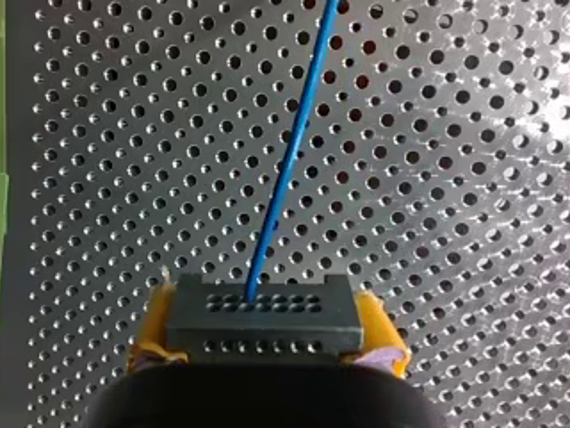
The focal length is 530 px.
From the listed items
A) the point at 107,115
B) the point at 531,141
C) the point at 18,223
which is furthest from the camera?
the point at 18,223

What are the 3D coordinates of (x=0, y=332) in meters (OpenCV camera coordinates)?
(-0.223, 0.093, 0.409)

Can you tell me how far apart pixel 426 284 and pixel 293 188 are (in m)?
0.11

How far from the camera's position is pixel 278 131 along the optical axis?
0.35 metres

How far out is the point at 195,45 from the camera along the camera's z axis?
338 mm

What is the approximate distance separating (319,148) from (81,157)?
0.17 metres

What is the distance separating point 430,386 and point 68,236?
0.28 meters

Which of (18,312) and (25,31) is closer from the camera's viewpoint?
(25,31)

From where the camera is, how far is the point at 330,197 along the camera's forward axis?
1.163ft

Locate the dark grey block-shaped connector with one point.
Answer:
[264,316]

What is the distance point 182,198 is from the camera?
36.5 centimetres

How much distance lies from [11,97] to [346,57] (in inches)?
8.86

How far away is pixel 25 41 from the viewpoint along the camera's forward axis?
349mm

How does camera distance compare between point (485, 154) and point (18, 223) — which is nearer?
point (485, 154)

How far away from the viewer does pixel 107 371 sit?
0.41m

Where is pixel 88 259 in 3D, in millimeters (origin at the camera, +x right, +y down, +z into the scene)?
(-145, 33, 387)

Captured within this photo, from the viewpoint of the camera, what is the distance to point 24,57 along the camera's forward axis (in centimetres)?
35.1

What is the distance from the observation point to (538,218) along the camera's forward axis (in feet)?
1.13
